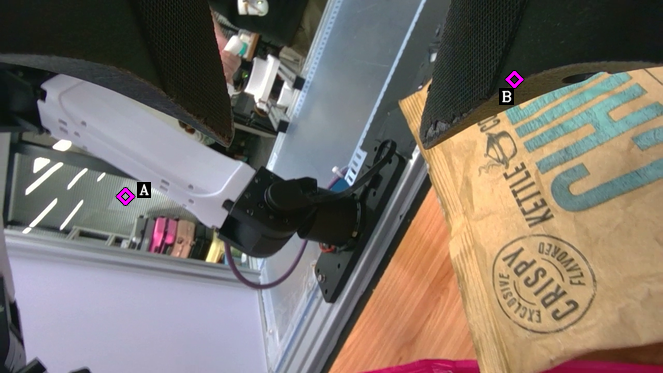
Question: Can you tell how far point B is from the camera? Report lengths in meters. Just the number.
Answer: 0.076

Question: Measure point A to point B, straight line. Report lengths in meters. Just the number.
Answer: 4.661

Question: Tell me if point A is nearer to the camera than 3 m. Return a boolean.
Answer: false

